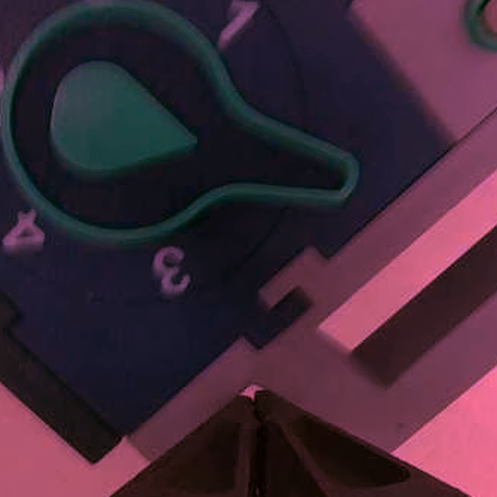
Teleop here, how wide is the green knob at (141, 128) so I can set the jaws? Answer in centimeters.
2.4 centimeters
